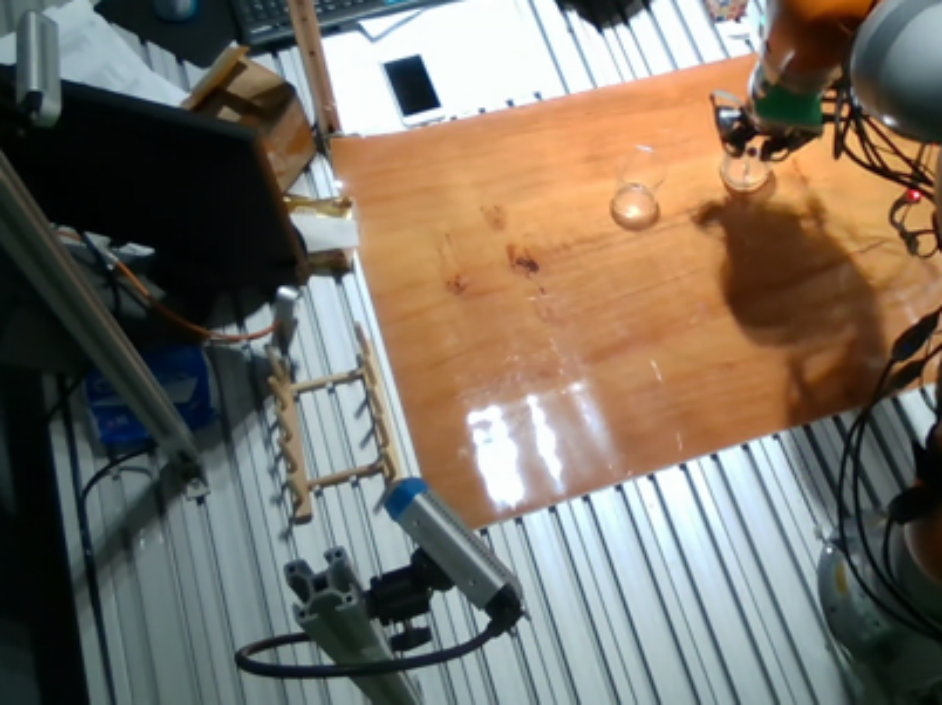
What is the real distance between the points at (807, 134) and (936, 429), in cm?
54.2
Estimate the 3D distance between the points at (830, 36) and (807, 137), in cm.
31.8
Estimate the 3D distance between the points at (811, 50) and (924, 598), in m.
0.559
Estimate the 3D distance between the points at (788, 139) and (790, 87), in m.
0.218
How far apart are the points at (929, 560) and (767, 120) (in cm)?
59.0
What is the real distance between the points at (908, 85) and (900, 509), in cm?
39.2
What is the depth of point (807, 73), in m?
1.177
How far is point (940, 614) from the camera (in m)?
0.994
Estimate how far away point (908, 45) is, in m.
0.924
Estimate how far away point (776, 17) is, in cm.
112.6
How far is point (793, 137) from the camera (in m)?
1.438
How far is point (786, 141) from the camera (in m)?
1.437
